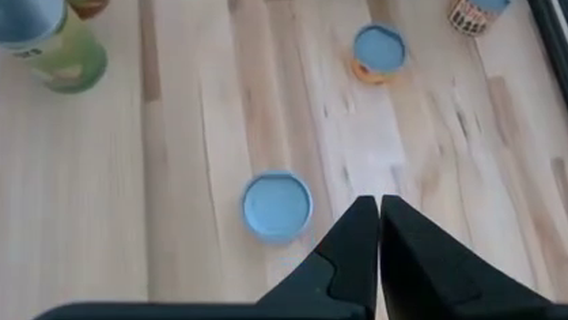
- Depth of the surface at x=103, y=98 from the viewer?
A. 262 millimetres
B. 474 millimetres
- B
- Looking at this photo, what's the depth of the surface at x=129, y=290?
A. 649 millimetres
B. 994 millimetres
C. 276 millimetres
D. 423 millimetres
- D
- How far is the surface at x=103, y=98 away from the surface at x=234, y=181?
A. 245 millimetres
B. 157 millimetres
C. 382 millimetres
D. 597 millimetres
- B
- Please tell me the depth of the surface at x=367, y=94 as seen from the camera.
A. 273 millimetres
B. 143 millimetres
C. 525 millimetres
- C
